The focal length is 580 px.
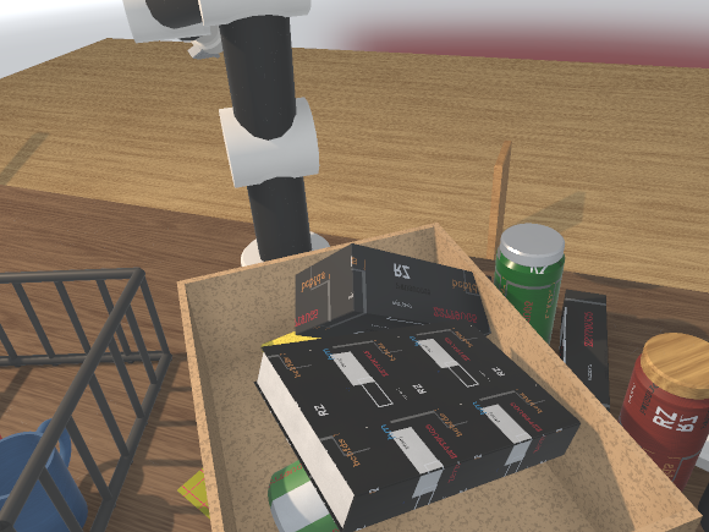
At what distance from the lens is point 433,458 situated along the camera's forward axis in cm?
37.0

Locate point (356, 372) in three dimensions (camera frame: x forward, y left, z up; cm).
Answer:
(43.0, -0.2, -7.8)

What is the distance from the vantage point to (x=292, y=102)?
0.660 metres

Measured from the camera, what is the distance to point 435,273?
1.871ft

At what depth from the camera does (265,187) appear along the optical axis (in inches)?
27.99

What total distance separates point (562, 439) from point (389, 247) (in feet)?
0.992

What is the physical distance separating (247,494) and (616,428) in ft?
1.064

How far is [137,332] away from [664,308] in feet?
2.027

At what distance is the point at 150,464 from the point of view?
1.883 ft

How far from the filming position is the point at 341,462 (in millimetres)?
349

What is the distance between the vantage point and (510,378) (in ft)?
1.546

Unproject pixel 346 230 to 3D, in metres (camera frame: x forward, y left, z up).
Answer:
(2.613, 0.034, 0.159)

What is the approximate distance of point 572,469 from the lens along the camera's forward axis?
0.498 m
